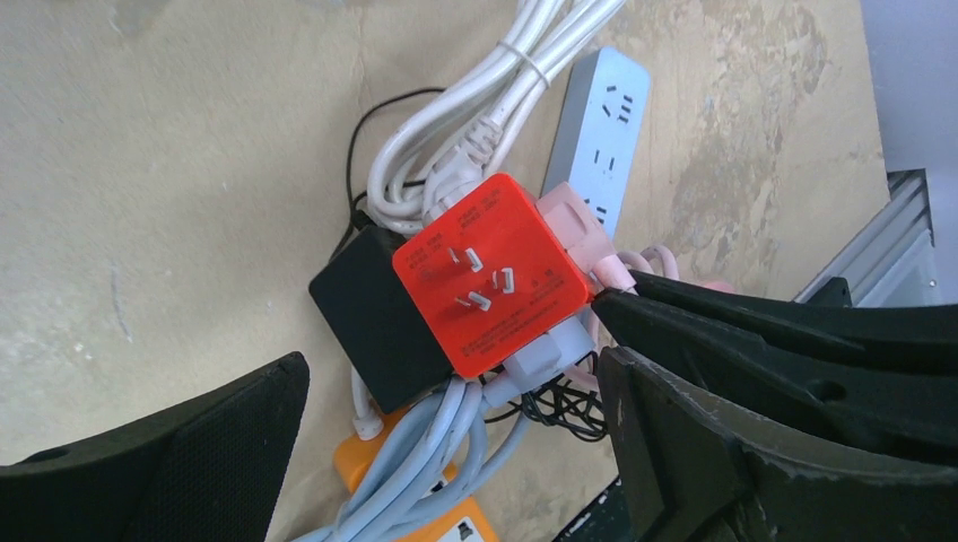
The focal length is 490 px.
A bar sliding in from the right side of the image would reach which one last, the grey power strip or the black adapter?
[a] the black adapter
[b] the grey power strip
[a] the black adapter
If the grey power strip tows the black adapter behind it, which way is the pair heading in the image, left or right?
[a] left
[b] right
[b] right
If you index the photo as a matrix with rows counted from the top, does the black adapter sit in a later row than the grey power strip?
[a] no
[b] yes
[b] yes
